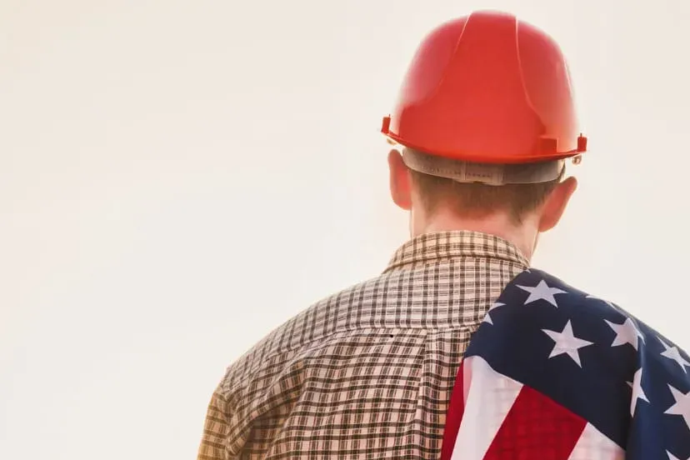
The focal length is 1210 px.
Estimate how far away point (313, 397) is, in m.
1.34
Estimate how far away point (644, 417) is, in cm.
122.6
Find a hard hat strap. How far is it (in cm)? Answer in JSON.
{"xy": [482, 170], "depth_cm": 145.7}
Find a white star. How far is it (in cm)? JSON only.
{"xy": [637, 391], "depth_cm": 124.0}
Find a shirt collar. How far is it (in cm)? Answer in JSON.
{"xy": [455, 248], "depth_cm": 141.6}
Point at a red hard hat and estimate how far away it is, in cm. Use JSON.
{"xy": [487, 95], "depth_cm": 152.6}
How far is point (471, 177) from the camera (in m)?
1.46
